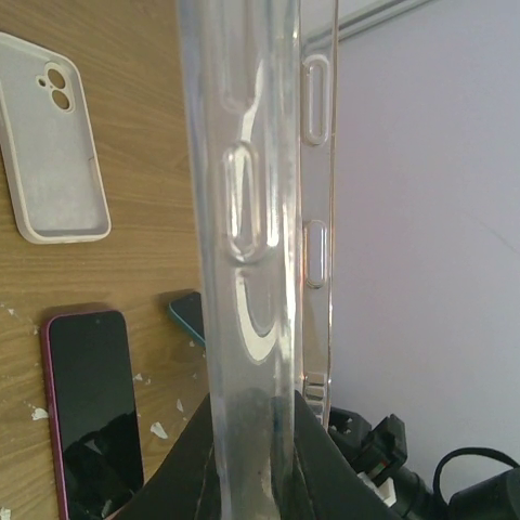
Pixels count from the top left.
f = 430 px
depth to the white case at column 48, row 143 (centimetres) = 32
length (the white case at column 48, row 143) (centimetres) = 15
